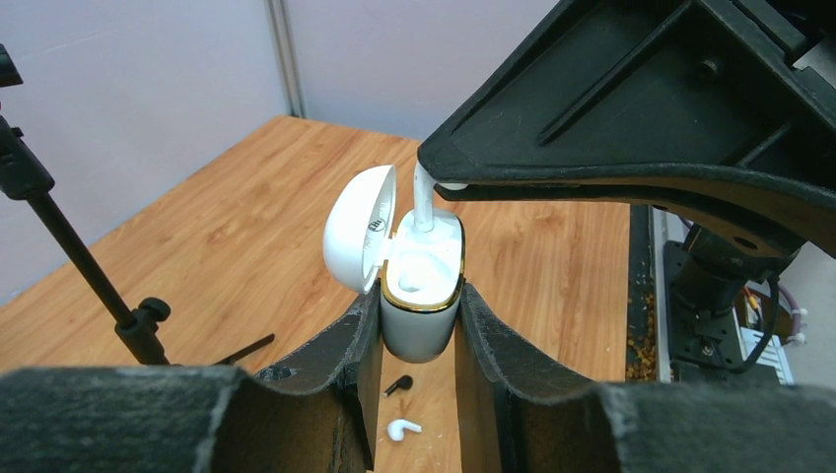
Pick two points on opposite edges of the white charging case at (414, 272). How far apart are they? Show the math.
Actual size ≈ 4.9 cm
Edges: (347, 184), (453, 323)
Size in pixels = √((453 - 347)² + (323 - 184)²) = 175 px
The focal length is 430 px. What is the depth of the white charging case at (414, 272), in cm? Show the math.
Distance from the camera = focal length × actual size / size in pixels = 430 × 4.9 / 175 = 12.0 cm
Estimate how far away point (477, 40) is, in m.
0.72
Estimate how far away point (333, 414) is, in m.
0.05
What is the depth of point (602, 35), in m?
0.12
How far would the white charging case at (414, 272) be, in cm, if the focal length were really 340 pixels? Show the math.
Distance from the camera = focal length × actual size / size in pixels = 340 × 4.9 / 175 = 9.5 cm
